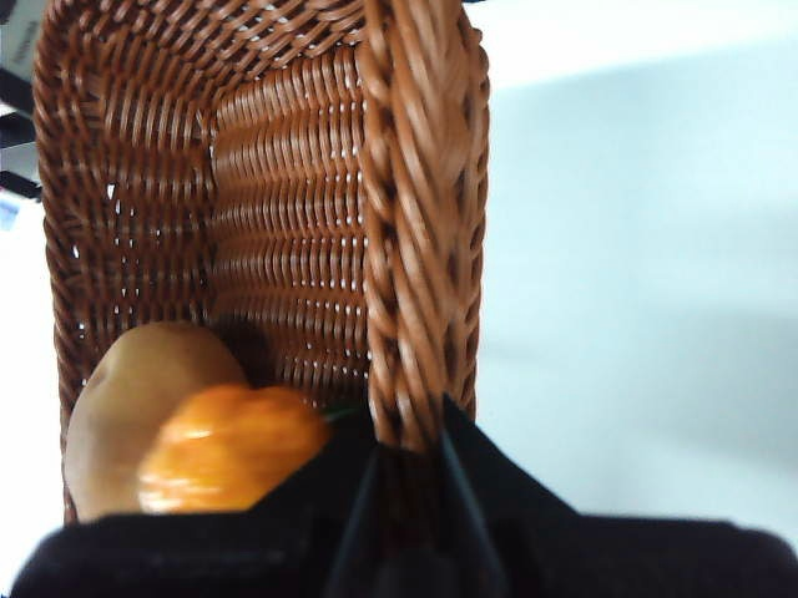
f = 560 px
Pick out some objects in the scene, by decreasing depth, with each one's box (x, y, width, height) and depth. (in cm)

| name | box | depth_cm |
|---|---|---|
| brown wicker basket | [35, 0, 453, 450] | 21.5 |
| brown potato | [64, 323, 183, 198] | 18.6 |
| orange pumpkin | [138, 385, 192, 128] | 16.3 |

